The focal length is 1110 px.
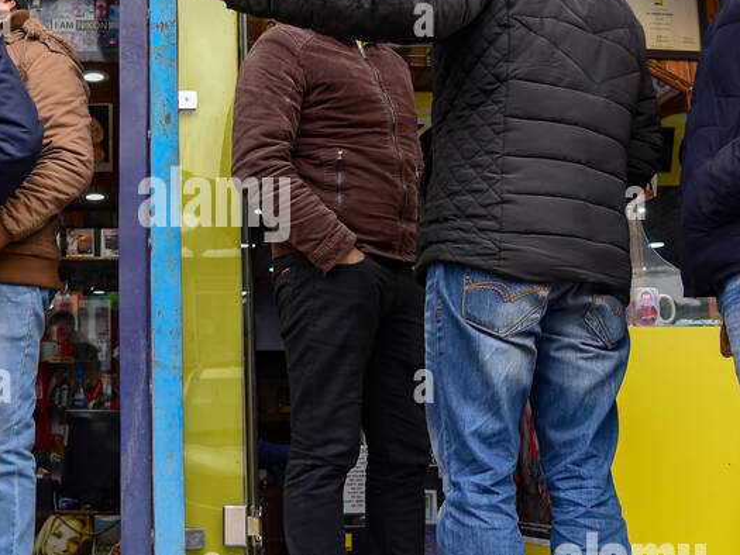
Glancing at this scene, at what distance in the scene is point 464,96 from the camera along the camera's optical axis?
2.63 m

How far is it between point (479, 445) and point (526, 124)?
2.37ft

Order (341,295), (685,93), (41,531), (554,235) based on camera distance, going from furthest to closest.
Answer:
(685,93)
(41,531)
(341,295)
(554,235)

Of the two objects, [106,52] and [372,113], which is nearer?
[372,113]

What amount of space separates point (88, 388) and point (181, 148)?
6.97ft

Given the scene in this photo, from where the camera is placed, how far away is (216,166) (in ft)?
11.2

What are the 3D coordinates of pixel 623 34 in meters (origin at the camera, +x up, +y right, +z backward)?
(0.58, 0.60, -2.77)

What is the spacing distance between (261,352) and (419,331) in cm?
121

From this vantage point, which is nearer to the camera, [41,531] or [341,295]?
[341,295]

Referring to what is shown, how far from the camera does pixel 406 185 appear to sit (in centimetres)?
346

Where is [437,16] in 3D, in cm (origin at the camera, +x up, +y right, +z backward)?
(56, 14, -242)

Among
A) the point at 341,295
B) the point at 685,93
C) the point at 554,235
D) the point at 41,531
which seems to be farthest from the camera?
the point at 685,93

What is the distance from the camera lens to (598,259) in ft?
8.43

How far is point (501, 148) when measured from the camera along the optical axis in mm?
2538

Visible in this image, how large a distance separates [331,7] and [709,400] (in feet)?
6.88

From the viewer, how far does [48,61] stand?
11.3ft

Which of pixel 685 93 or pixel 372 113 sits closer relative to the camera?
pixel 372 113

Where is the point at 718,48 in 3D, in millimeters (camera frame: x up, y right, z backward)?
(527, 787, -2684)

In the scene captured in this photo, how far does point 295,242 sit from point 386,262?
1.08 ft

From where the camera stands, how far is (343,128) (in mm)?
3372

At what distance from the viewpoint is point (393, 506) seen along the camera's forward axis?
11.1 feet

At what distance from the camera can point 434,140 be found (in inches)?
107

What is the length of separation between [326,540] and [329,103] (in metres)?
1.29
